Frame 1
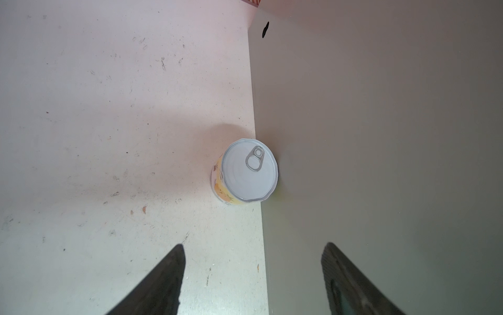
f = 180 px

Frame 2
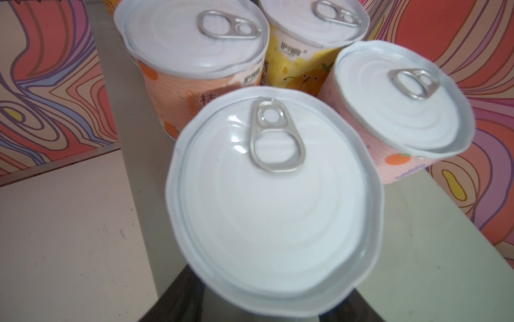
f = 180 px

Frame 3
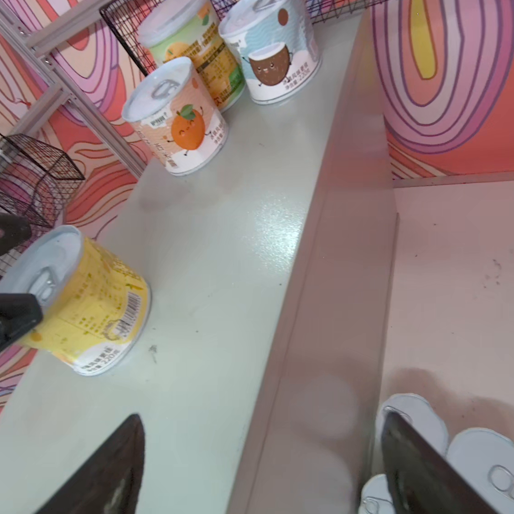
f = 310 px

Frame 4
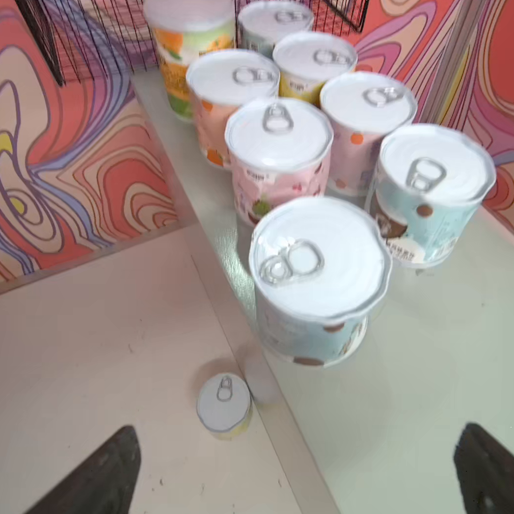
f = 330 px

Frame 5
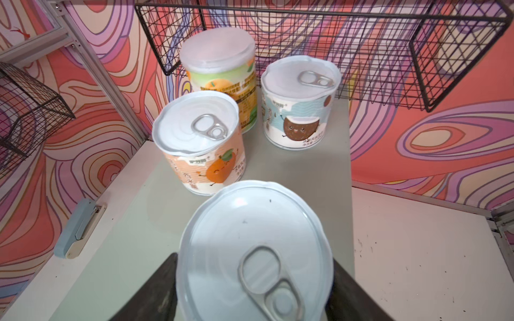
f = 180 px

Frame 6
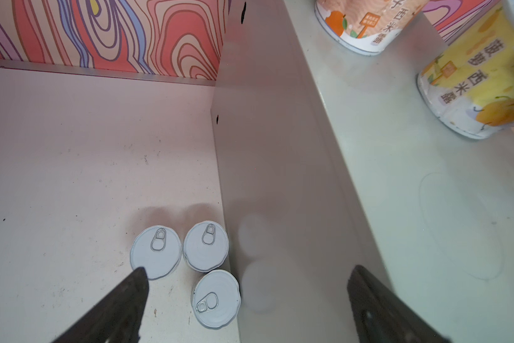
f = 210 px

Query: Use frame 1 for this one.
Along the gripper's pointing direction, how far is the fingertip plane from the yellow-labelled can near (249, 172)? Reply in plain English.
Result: Approximately 11.9 centimetres.
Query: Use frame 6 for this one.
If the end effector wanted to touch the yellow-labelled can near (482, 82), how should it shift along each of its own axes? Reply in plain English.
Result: About 16.1 centimetres to the right, 6.8 centimetres up and 8.6 centimetres forward.
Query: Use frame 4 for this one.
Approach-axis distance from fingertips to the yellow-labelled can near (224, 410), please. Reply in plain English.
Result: Roughly 26.0 centimetres.
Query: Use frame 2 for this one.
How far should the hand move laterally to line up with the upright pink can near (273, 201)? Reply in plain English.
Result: 0.6 centimetres to the right, roughly.
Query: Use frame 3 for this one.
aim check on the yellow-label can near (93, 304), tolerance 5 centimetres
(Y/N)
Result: N.
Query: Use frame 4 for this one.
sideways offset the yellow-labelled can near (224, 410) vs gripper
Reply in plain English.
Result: Roughly 9.5 centimetres to the left.
